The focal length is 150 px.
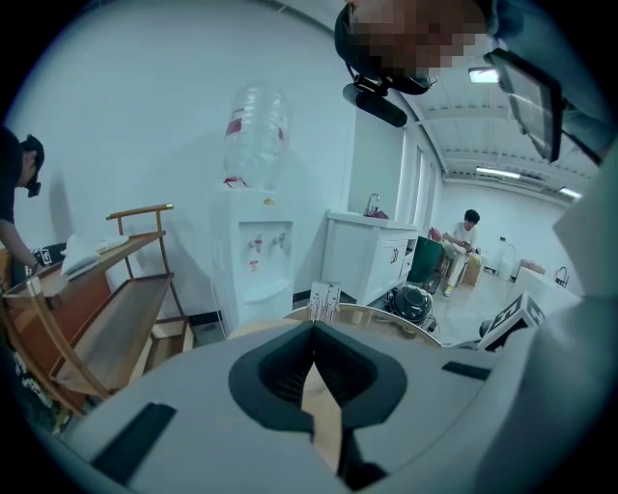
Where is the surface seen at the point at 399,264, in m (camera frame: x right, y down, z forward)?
(0.818, 0.157, 1.213)

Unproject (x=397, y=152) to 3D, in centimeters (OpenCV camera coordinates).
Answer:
(132.7, -144.7, 179.4)

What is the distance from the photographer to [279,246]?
603 millimetres

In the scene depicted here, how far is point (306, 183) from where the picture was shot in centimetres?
100.6

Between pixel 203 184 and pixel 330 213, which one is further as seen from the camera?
pixel 330 213

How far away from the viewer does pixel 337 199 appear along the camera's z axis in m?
1.206

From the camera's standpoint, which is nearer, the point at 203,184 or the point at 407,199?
the point at 203,184

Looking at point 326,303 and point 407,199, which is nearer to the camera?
point 326,303

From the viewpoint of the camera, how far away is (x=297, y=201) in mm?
1003

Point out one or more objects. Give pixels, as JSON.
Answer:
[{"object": "water dispenser", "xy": [257, 259]}]

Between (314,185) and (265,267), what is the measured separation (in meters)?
0.749

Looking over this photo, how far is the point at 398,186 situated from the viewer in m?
2.000

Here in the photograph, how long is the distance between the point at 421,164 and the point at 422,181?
394 mm

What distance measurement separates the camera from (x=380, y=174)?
163.0 cm

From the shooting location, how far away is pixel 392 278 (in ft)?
3.957

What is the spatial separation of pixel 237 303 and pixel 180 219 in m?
0.590

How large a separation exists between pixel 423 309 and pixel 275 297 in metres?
1.135

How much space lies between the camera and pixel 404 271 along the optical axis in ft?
4.388
